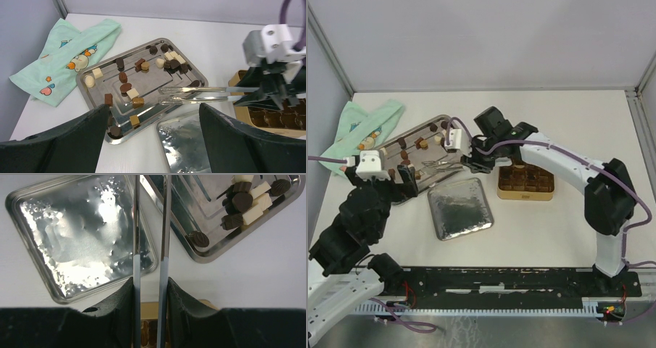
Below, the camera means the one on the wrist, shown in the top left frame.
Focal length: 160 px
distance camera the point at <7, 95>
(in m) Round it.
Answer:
0.40 metres.
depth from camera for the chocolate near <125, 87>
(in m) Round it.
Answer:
0.45 metres.
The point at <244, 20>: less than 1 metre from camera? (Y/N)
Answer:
Y.
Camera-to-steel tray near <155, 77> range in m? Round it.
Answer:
0.50 metres.
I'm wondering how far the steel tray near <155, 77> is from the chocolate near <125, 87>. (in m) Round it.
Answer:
0.10 metres.
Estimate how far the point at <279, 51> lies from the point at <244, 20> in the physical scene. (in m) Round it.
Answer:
0.64 metres.
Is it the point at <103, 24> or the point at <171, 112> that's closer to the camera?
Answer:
The point at <171, 112>.
